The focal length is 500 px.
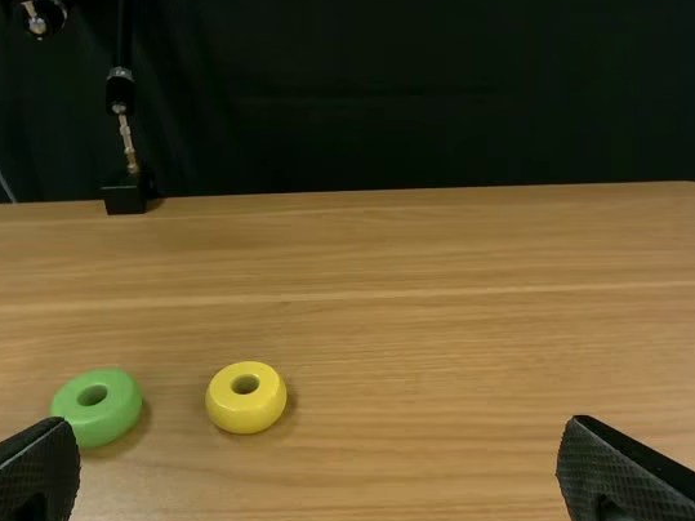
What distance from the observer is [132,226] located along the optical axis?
546 millimetres

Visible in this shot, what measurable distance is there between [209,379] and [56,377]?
0.110 metres

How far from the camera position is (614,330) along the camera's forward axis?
384mm

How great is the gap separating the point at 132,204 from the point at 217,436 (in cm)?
36.9

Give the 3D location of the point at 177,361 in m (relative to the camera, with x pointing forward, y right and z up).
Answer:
(0.351, -0.122, -0.073)

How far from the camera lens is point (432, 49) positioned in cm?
65.5

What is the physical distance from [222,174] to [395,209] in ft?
0.956

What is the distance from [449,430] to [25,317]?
34.6 centimetres

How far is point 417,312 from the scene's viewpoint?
1.328 ft

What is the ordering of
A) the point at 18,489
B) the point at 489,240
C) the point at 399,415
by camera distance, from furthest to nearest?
the point at 489,240
the point at 399,415
the point at 18,489

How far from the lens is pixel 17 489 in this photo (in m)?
0.074

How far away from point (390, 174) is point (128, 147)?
360 millimetres

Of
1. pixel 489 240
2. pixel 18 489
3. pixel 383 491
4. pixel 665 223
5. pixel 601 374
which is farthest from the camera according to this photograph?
pixel 665 223

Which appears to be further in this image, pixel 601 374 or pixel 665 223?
pixel 665 223

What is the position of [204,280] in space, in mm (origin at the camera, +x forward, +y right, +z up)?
(447, -130, -18)

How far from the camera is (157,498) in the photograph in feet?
0.845

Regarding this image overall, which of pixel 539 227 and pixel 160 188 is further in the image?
pixel 160 188

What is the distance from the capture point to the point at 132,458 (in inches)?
11.00

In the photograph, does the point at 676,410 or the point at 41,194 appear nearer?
the point at 676,410

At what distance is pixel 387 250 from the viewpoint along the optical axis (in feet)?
1.614

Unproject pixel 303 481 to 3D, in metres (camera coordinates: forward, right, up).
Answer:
(0.269, -0.024, -0.120)

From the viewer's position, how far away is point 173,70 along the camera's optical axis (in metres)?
0.656

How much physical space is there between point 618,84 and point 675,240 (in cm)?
28.4
